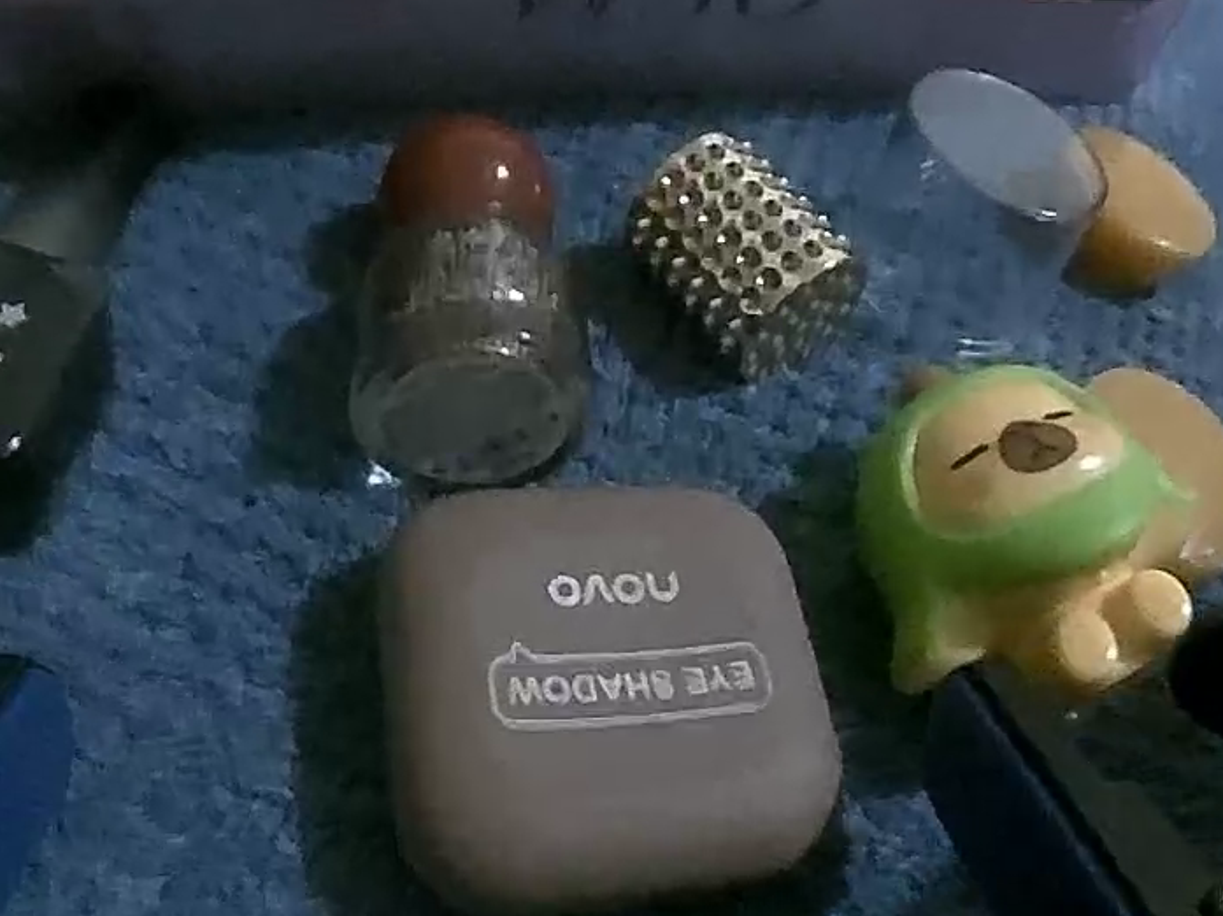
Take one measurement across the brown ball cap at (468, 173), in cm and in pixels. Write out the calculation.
Real span ≈ 2.4 cm
Opposite edges: (386, 165), (552, 182)
Span in the image = √((552 - 386)² + (182 - 165)²) = 167 px
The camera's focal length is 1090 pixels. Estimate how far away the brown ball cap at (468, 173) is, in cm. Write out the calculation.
Depth = focal length × real span / span in the image = 1090 × 2.4 / 167 = 15.7 cm
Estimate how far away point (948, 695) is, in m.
0.103
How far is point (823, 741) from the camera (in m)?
0.106
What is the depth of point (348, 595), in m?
0.128
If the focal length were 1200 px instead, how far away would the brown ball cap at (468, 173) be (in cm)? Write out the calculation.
Depth = focal length × real span / span in the image = 1200 × 2.4 / 167 = 17.2 cm
